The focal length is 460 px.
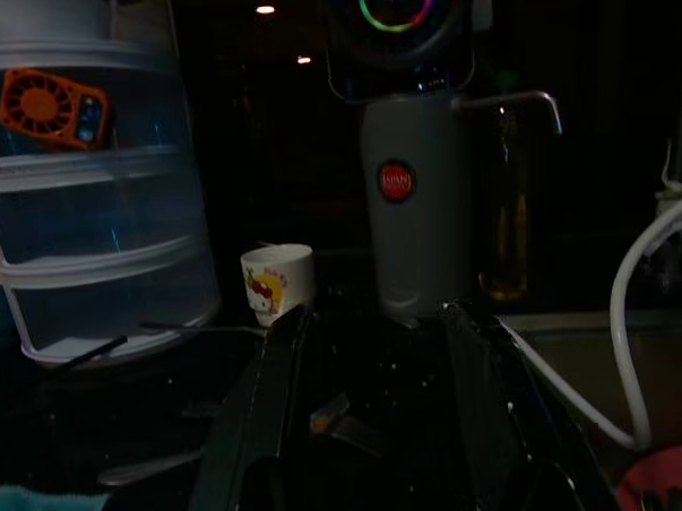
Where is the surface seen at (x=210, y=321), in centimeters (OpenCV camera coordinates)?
(-15.7, 8.0, 56.3)

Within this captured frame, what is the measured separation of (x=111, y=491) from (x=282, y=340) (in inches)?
11.69

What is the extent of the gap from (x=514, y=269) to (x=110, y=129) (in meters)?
0.46

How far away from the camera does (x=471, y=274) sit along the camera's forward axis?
0.54 metres

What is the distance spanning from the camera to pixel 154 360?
19.48 inches

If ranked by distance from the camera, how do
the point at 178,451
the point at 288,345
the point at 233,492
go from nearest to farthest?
the point at 233,492
the point at 288,345
the point at 178,451

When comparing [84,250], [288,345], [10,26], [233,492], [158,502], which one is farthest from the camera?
[84,250]

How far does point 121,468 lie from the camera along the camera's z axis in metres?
0.33

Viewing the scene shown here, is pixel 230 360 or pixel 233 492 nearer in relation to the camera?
pixel 233 492

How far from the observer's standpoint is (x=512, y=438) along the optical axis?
0.07 m

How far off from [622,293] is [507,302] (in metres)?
0.17

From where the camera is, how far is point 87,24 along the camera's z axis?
448 mm

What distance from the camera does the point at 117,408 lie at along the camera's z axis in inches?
16.09

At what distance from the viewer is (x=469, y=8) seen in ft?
1.46

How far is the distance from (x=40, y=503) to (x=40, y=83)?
339 mm

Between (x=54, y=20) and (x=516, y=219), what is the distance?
1.658 ft

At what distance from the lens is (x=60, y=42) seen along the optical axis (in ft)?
1.40

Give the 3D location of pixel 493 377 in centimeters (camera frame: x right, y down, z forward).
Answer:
(2.6, 2.1, 7.8)

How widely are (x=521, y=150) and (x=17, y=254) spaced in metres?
0.55

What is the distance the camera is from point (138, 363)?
19.28 inches

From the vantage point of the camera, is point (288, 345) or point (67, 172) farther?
point (67, 172)

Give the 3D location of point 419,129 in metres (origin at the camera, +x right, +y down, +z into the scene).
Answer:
(0.078, -0.125, 0.458)
